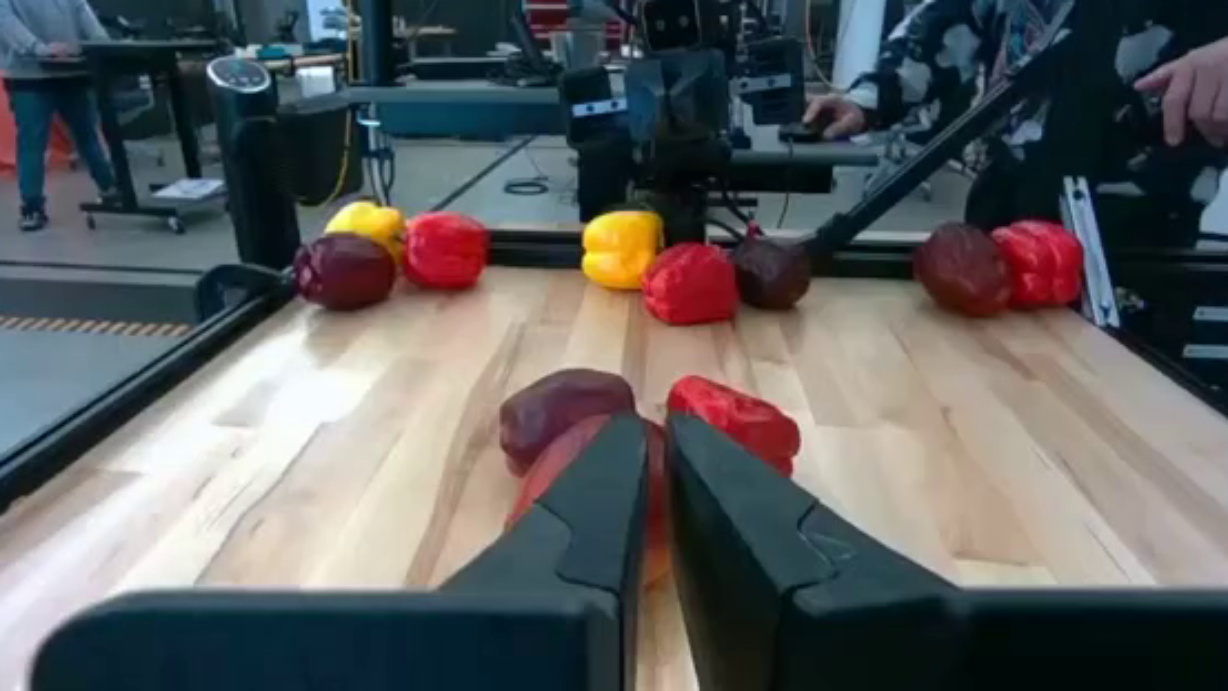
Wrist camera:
Input: Before the grasp: does the bright red pepper seen at (1040,249) fit within a 4.9 cm grip aperture?
Output: No.
Input: From the camera, how far is the bright red pepper seen at (1040,249), in centimeters? A rough figure will do.
Output: 64 cm.
